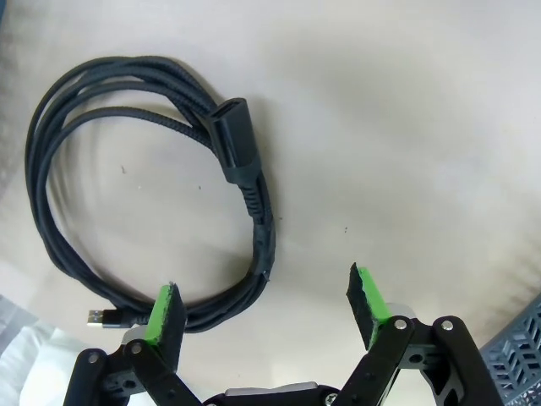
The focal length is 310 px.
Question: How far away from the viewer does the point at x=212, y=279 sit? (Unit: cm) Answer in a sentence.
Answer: In camera coordinates, the point at x=212, y=279 has a depth of 18.8 cm.

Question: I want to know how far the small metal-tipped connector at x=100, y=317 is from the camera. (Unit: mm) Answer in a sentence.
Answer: The small metal-tipped connector at x=100, y=317 appears at a camera distance of 181 mm.

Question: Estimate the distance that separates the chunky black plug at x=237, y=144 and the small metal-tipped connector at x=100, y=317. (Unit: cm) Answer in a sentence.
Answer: The vector from the chunky black plug at x=237, y=144 to the small metal-tipped connector at x=100, y=317 has a length of 16.2 cm.

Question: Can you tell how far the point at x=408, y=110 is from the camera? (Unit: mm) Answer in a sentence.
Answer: Relative to the camera, the point at x=408, y=110 sits at a depth of 133 mm.

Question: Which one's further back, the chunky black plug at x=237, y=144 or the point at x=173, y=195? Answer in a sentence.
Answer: When the chunky black plug at x=237, y=144 and the point at x=173, y=195 are compared by camera distance, the farther is the point at x=173, y=195.

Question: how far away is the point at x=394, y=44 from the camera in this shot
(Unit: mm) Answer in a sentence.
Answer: The point at x=394, y=44 is at a depth of 117 mm.

